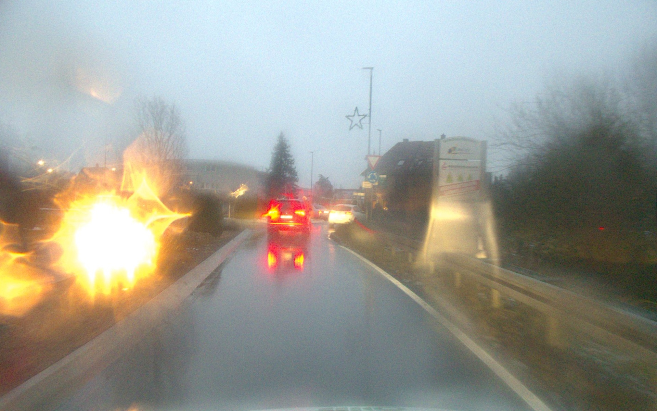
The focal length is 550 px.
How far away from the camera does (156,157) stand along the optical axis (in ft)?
37.1

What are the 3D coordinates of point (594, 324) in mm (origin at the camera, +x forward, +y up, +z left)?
(4641, -976, -2194)

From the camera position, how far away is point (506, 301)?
27.9 ft

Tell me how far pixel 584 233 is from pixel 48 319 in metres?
7.38

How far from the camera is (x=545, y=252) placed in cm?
907

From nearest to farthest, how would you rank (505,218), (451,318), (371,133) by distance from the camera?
(451,318)
(505,218)
(371,133)

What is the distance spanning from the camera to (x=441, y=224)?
42.1 feet

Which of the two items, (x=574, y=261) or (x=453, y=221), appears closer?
(x=574, y=261)

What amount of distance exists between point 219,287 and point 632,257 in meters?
14.1

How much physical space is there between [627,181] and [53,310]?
7975mm

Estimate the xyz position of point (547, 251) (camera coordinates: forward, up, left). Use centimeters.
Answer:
(1086, -93, -419)

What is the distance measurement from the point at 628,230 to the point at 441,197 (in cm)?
482

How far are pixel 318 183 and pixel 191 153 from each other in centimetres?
6577

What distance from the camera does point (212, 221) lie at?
1929 centimetres

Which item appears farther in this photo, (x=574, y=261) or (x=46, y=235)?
(x=46, y=235)

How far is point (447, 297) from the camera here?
9.34 m

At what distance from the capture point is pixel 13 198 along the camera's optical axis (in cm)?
1964

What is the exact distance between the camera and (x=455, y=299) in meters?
8.96

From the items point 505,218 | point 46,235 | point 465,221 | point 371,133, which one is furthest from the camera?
point 371,133

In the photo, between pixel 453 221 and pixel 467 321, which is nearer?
pixel 467 321

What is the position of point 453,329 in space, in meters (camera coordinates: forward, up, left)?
(6.86, -1.50, -1.49)

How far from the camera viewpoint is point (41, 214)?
20.4m

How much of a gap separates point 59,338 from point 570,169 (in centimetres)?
725
